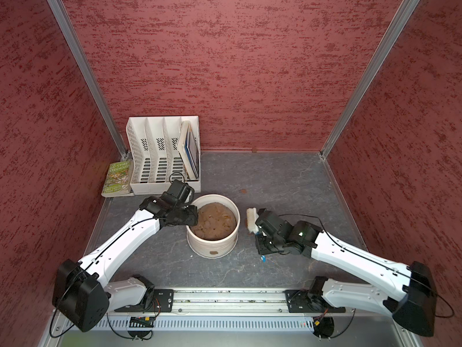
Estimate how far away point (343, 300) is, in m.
0.580
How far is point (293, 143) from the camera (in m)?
1.227
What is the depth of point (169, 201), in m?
0.616
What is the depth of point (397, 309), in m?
0.431
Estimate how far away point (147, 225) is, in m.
0.512
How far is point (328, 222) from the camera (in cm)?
96.0
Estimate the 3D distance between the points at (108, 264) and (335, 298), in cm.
63.3
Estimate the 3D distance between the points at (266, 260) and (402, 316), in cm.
45.8
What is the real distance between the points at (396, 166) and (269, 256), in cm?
58.9
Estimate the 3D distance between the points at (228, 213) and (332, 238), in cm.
40.8
